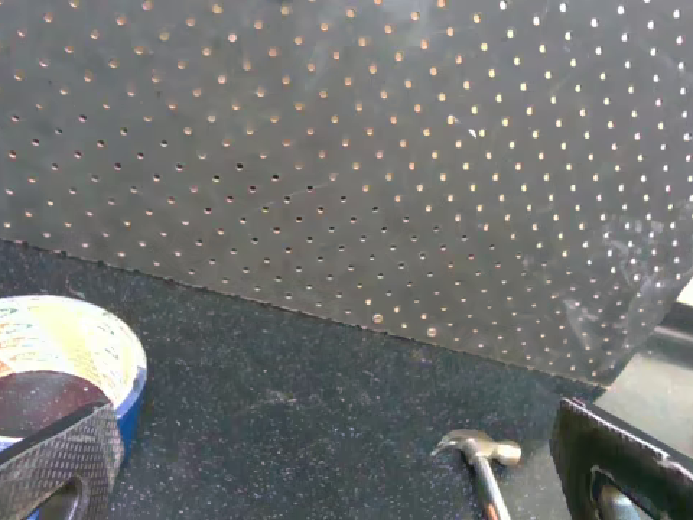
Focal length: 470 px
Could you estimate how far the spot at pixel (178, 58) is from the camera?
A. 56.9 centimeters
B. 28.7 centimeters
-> B. 28.7 centimeters
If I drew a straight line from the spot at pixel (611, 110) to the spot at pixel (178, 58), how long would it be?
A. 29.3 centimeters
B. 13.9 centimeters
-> A. 29.3 centimeters
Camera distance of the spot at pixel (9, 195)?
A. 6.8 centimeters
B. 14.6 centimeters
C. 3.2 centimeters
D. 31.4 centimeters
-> D. 31.4 centimeters
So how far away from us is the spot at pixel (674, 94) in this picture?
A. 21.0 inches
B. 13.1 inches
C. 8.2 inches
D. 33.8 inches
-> B. 13.1 inches
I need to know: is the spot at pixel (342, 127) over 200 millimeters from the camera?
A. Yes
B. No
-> A. Yes
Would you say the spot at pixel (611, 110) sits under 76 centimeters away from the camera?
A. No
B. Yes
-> B. Yes
